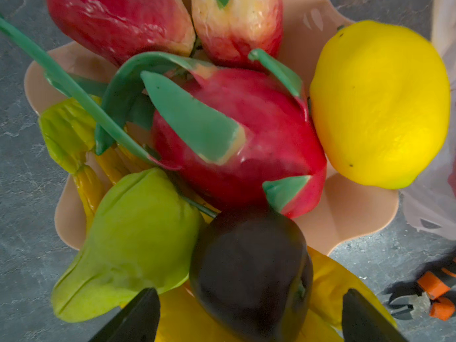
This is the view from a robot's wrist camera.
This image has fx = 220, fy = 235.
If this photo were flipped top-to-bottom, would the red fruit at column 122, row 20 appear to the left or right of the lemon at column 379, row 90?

left

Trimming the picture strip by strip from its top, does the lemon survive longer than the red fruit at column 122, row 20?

yes

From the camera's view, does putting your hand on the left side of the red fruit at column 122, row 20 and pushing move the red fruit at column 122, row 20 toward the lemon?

yes

